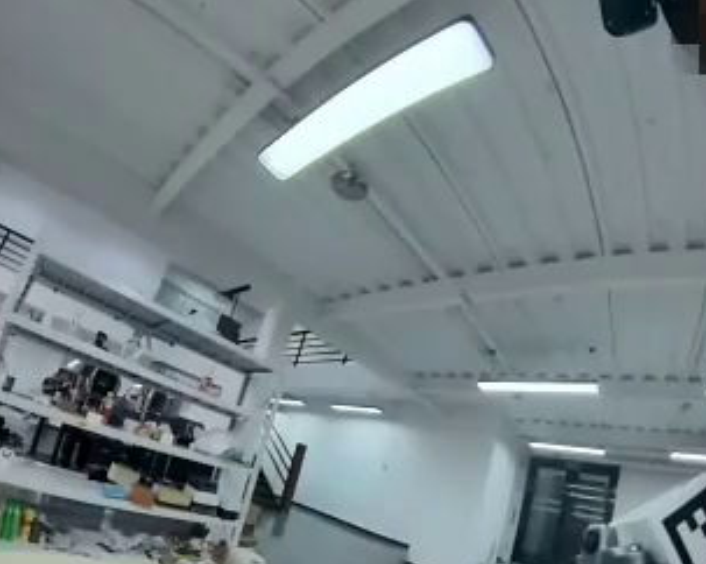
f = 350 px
The depth of the spot at x=313, y=231 minus the depth of the spot at x=618, y=539 comes out to 9ft.
From the lens, the spot at x=66, y=443 is about 9ft away.
In camera coordinates, the spot at x=569, y=229 has a depth of 7ft.
Seen from the camera, the spot at x=241, y=166 lies at a depth of 8ft.
Seen from the camera, the spot at x=131, y=108 lies at a depth of 7ft.
From the lens, the spot at x=131, y=145 is about 8ft away.
